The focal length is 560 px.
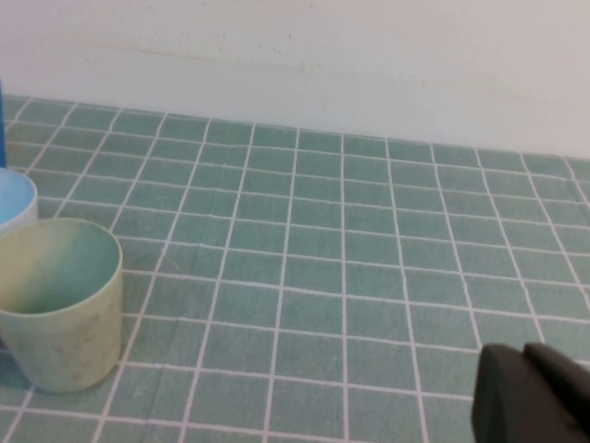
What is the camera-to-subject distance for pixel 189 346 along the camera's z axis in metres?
0.401

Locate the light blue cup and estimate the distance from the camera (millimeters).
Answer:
(12, 199), 390 millimeters

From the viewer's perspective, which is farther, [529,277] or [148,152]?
[148,152]

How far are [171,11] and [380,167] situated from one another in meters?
0.269

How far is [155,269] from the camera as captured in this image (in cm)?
45.3

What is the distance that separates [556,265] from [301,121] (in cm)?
30.6

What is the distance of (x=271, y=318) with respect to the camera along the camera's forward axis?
0.429 meters

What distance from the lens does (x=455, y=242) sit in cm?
52.3

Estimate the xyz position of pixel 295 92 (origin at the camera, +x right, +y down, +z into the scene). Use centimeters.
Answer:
(0.0, -14.3, 62.5)

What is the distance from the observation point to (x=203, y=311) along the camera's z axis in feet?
1.400

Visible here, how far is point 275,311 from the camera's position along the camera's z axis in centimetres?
43.5

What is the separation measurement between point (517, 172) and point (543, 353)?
0.561 meters

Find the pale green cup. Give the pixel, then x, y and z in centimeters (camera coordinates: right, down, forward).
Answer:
(57,302), at (-15.9, 5.4, 37.6)

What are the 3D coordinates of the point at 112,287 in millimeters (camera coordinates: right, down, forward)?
(-104, 38, 321)

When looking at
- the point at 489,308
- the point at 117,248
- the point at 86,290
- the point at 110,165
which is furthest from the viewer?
the point at 110,165

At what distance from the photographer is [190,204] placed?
0.521 metres

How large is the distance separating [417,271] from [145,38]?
0.370m

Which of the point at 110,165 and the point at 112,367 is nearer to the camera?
the point at 112,367

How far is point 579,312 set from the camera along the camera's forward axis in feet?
1.548
